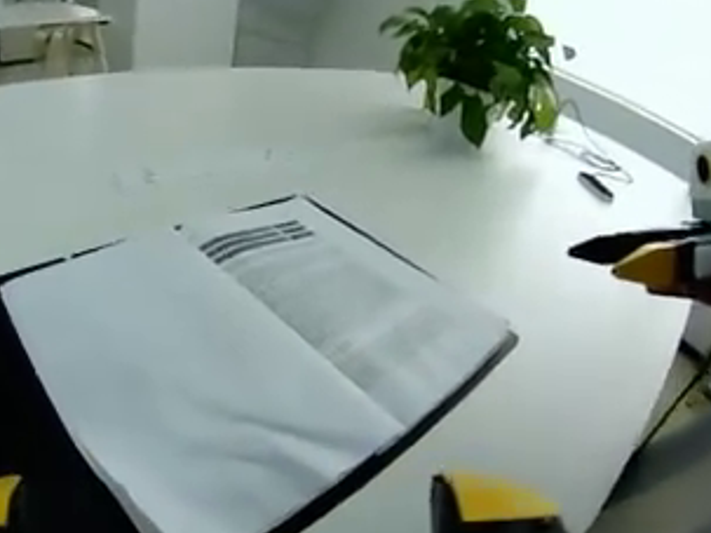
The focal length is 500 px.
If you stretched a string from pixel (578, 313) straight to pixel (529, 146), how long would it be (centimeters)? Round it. 76 centimeters.
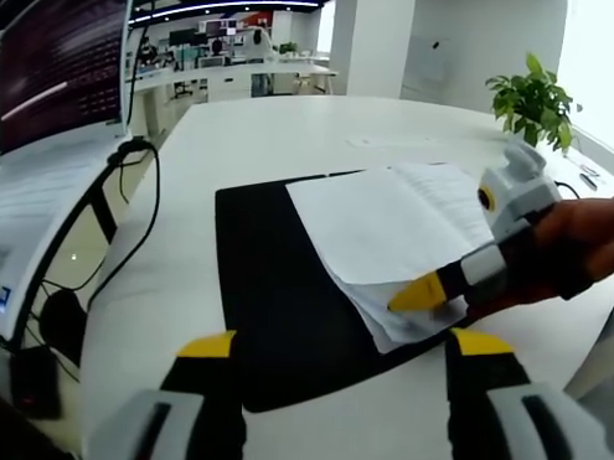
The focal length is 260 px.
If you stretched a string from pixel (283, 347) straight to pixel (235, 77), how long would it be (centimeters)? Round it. 233 centimeters.
